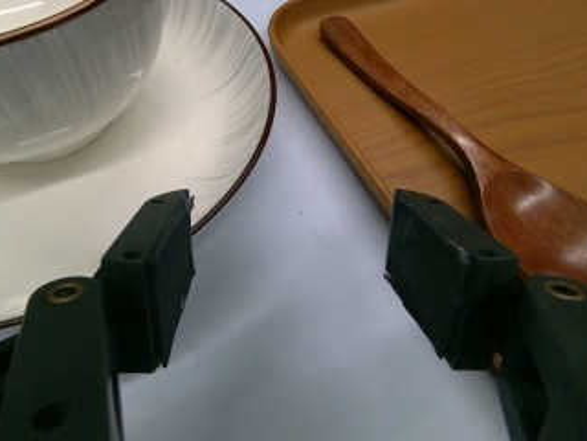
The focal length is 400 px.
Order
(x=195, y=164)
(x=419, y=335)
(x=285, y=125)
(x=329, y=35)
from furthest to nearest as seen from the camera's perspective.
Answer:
(x=329, y=35), (x=285, y=125), (x=195, y=164), (x=419, y=335)

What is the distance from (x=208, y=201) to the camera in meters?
0.136

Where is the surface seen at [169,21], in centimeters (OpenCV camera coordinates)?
(-5.9, -9.5, 18.5)

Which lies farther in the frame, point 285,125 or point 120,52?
point 285,125

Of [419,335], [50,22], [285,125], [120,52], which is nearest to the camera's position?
[50,22]

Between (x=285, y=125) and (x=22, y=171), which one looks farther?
(x=285, y=125)

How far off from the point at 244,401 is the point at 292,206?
0.070 m

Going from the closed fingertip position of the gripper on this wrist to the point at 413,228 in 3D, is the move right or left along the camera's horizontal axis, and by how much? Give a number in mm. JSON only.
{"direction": "right", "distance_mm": 25}

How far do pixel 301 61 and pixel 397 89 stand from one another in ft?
0.157

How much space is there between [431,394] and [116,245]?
0.329ft

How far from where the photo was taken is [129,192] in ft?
0.473

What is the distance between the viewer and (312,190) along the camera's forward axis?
15.7 centimetres

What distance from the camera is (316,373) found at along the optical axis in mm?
121

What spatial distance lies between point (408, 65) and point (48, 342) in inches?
7.66

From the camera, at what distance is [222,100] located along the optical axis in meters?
0.166

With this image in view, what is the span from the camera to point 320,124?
6.96 inches

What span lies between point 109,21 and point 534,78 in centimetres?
19.7

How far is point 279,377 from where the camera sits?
0.390ft

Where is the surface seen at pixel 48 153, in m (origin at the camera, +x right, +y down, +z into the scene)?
(-0.087, -0.024, 0.135)

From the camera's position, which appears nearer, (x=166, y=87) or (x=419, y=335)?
(x=419, y=335)

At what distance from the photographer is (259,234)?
14.4 cm

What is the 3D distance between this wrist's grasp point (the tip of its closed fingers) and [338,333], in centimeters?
3.9

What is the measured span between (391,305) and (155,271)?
8.8cm

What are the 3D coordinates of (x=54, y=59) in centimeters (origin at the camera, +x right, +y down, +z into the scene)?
(-5.8, -3.9, 9.2)

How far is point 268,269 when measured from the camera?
0.450 feet

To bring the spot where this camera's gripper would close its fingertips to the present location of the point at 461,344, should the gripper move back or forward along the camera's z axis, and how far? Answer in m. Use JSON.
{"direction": "back", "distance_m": 0.032}

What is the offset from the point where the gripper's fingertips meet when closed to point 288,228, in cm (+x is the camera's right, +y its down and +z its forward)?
(-0.4, 0.1, 3.5)
